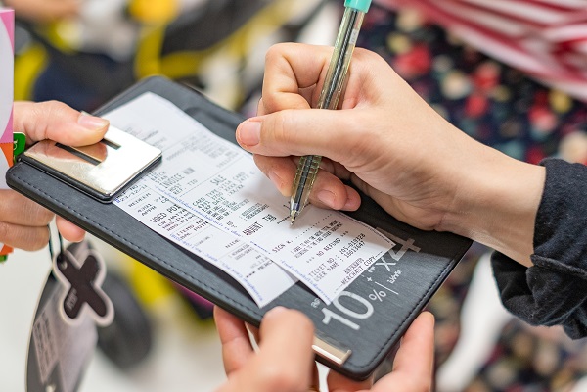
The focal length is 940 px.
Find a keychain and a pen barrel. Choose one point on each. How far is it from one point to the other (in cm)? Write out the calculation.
Keychain: pixel (82, 283), depth ~ 51.6 cm
Pen barrel: pixel (340, 59), depth ~ 47.2 cm
Gap across the image ~ 18.2 cm
Depth gap = 51.6 - 47.2 = 4.4 cm
Total distance = sqrt(gap across the image**2 + depth gap**2) = sqrt(18.2**2 + 4.4**2) = 18.7 cm
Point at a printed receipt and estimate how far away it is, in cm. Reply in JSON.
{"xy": [239, 207], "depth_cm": 47.0}
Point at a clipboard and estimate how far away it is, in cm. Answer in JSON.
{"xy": [336, 323], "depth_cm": 42.7}
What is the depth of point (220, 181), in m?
0.485
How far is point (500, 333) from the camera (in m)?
0.627
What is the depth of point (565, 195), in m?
0.466
